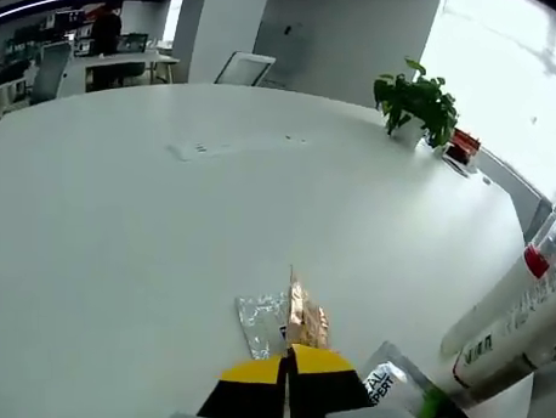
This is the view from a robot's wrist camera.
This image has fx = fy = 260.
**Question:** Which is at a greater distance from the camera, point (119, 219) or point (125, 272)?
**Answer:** point (119, 219)

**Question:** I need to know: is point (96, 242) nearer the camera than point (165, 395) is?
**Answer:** No

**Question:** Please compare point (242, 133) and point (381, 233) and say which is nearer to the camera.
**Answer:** point (381, 233)

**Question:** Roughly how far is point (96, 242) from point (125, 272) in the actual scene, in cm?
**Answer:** 5.0

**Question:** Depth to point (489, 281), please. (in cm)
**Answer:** 30.1

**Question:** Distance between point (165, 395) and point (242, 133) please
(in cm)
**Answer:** 45.6

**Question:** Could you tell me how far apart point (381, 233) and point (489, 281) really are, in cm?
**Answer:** 22.6

